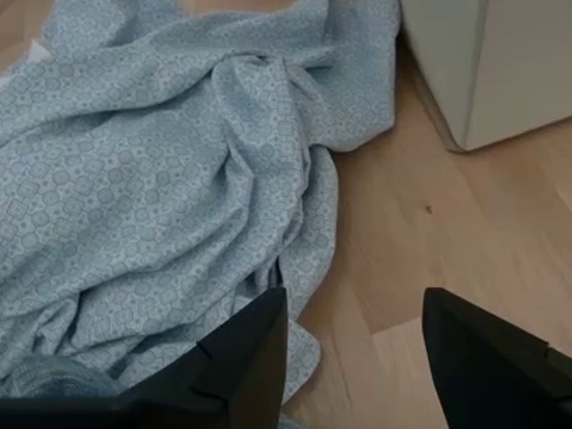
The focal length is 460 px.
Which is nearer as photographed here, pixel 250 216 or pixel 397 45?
pixel 250 216

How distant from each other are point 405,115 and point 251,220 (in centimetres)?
14.0

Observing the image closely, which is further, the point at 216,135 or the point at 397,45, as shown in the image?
the point at 397,45

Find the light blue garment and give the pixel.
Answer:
(126, 171)

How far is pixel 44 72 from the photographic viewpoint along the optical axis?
26.9 centimetres

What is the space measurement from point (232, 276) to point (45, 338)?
0.094m

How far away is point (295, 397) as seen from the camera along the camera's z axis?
234 millimetres

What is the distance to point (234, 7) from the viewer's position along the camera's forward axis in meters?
0.408

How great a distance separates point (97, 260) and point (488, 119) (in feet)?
0.720

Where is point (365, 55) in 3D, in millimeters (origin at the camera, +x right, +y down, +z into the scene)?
(56, -112, 320)

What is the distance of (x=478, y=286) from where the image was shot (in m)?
0.238

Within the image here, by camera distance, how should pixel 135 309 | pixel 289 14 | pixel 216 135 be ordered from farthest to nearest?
pixel 289 14 → pixel 216 135 → pixel 135 309

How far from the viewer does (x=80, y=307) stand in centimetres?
22.5

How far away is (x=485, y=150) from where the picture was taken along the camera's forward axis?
278mm

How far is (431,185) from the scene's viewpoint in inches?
10.82

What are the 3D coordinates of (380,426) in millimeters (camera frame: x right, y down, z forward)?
(46, 104, 216)

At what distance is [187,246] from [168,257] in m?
0.010

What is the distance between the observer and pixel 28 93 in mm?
259
